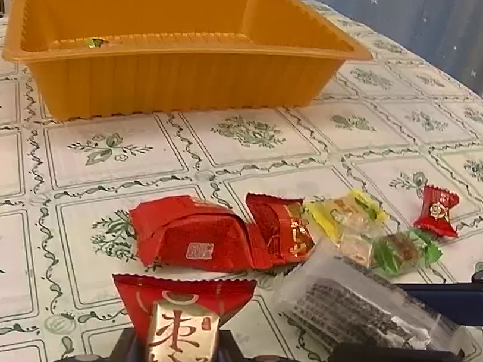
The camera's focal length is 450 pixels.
- What's the span of the large red snack packet at pixel (192,232) along its longest direction in meters?
- Around 0.064 m long.
- Please tell me whether the red candy at pixel (433,219) or the orange tray at pixel (238,66) is farther from the camera.
- The orange tray is further.
- Could you tell me whether the large red snack packet at pixel (192,232) would fit into a gap 0.02 m wide? Return a boolean.
- false
